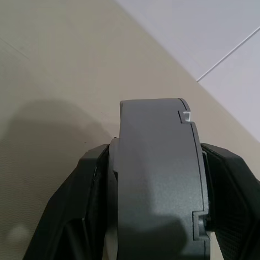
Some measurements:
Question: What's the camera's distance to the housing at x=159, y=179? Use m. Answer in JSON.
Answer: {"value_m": 0.068}

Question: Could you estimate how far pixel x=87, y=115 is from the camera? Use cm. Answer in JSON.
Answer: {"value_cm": 15.4}

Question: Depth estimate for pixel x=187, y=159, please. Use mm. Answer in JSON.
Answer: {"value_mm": 73}

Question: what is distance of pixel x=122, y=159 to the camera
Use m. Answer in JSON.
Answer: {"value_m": 0.071}

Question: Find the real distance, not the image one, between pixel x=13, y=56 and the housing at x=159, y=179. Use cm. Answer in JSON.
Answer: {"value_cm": 13.8}

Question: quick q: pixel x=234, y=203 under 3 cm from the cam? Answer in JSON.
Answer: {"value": false}

